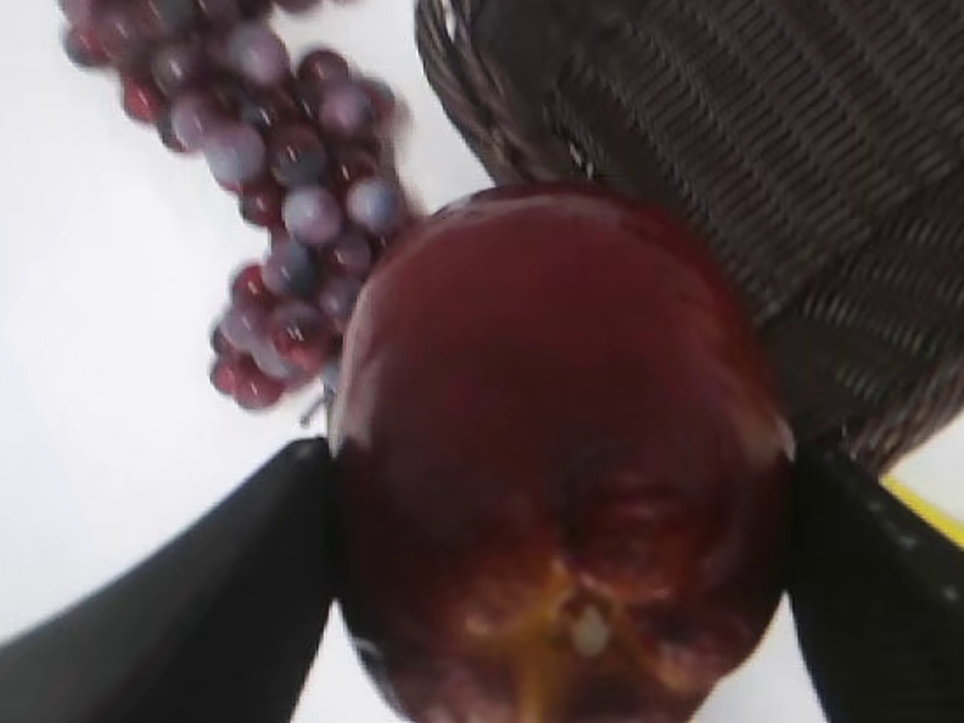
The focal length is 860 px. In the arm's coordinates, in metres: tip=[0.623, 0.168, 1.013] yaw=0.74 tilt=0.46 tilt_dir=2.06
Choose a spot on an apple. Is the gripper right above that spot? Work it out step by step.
Apple: pixel (560, 461)
Spot straight below the gripper: (558, 501)
Gap right in the image ≈ -0.003 m
Gap up in the image ≈ 0.010 m
Image right, in the arm's axes = (cos(yaw), sin(yaw)) = (cos(0.74), sin(0.74)) = (0.738, 0.674)
Image up, in the arm's axes = (-sin(yaw), cos(yaw)) = (-0.674, 0.738)
Move = gap right × image right + gap up × image up = -0.003 × (0.738, 0.674) + 0.010 × (-0.674, 0.738) = (-0.009, 0.005) m
Target = tip + move = (0.623, 0.168) + (-0.009, 0.005) = (0.614, 0.173) m
Length of the move = √((-0.009)² + 0.005²) = 0.010 m
Lined up (within 0.02 m)? 0.010 < 0.02, so yes
